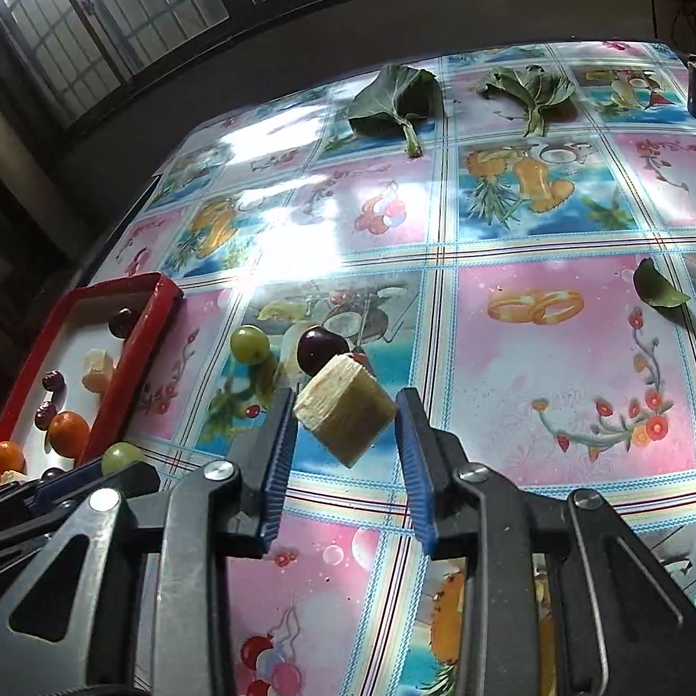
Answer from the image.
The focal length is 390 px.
Which one is more in the foreground, the pale yellow cut fruit chunk @ 346,409 or the small leaf @ 656,290? Pretty sure it's the pale yellow cut fruit chunk.
width check, the pale yellow cut fruit chunk @ 346,409 vs 1.4 cm: is it wider
(yes/no) yes
